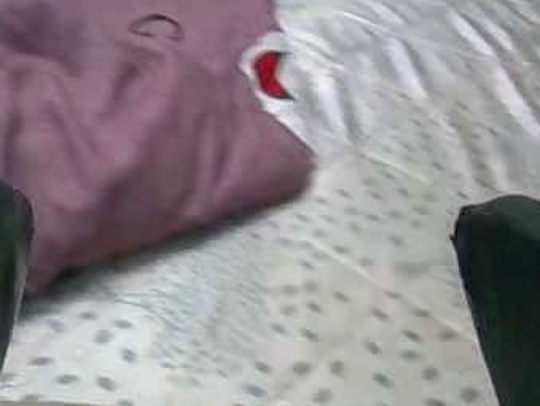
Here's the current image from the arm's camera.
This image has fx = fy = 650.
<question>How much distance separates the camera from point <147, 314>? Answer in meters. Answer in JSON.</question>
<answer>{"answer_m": 0.31}</answer>
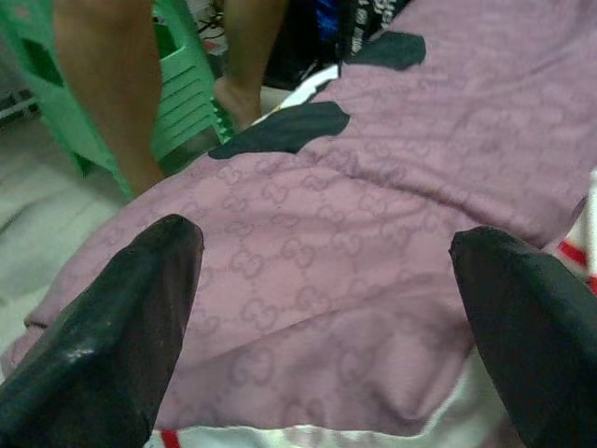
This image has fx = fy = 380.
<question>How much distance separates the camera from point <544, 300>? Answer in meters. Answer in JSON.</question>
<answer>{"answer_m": 0.07}</answer>
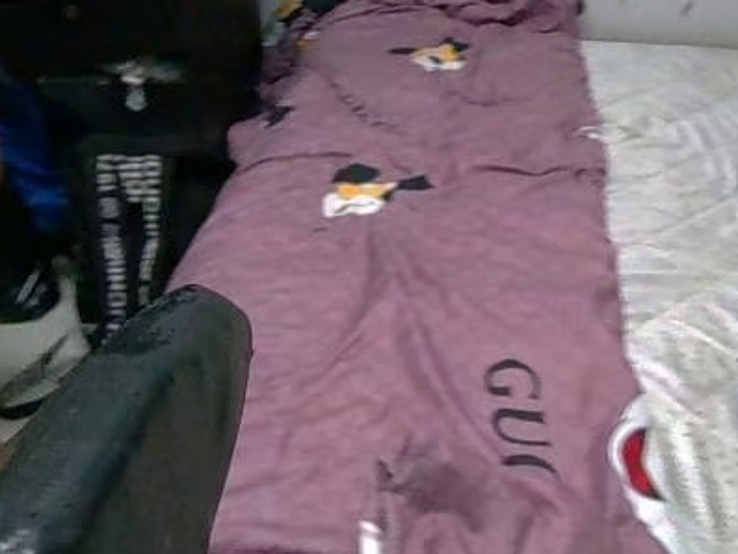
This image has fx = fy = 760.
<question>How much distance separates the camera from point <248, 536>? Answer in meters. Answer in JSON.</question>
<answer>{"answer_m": 0.47}</answer>
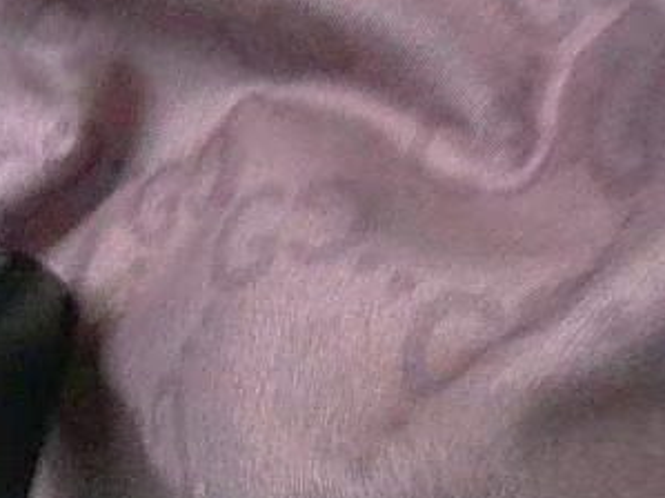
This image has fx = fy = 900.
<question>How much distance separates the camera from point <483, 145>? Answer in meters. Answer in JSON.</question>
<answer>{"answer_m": 0.08}</answer>
